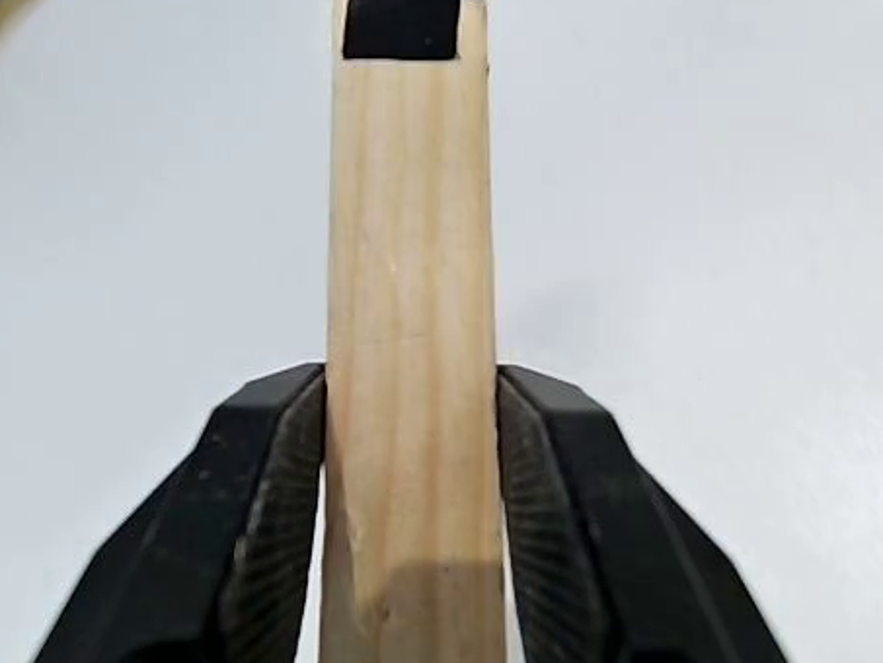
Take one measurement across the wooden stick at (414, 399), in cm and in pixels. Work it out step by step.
Actual span: about 2.6 cm
Edge pixels: (328, 399), (494, 399)
Apparent span = 494 - 328 = 166 px
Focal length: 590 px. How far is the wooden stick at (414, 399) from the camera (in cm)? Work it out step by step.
Depth = focal length * actual span / apparent span = 590 * 2.6 / 166 = 9.2 cm
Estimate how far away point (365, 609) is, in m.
0.087
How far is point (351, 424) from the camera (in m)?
0.093
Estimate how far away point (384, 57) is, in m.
0.105
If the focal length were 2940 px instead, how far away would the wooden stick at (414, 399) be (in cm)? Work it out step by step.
Depth = focal length * actual span / apparent span = 2940 * 2.6 / 166 = 46.0 cm
